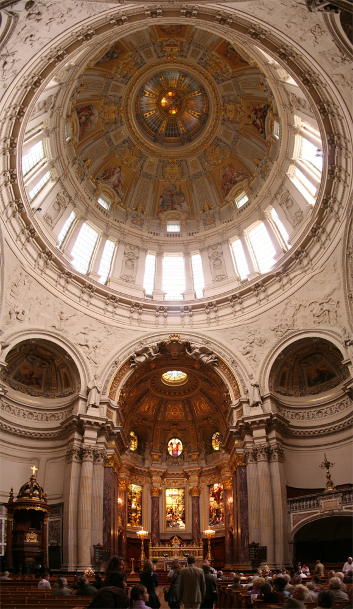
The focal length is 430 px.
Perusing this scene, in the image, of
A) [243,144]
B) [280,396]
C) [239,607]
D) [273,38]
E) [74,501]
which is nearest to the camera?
[239,607]

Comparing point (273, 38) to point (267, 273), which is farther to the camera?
point (267, 273)

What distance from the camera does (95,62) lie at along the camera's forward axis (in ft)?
88.5

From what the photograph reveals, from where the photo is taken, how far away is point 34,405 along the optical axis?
944 inches

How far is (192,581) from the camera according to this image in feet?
27.3

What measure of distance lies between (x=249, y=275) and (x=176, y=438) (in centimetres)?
1415

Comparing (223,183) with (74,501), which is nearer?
(74,501)

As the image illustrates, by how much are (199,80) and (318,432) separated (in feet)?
86.0

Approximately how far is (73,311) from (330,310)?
566 inches

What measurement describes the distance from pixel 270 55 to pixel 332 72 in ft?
11.6

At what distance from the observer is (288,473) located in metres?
22.8

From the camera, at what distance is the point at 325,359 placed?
949 inches

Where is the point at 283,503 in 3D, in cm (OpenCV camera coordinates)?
(517, 965, 2064)

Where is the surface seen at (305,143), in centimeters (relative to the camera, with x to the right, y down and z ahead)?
(794, -988, 2619)

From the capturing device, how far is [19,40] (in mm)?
14328

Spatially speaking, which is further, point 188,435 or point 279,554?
point 188,435

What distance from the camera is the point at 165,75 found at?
32.6 meters

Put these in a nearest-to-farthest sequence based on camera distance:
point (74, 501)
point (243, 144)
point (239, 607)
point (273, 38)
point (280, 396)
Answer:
1. point (239, 607)
2. point (273, 38)
3. point (74, 501)
4. point (280, 396)
5. point (243, 144)

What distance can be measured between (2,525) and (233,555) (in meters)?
12.9

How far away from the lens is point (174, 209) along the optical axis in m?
35.2

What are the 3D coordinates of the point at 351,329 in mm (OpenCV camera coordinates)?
(8384, 1181, 20438)

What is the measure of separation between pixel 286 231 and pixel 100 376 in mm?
14678

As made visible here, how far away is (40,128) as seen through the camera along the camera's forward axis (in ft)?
83.0
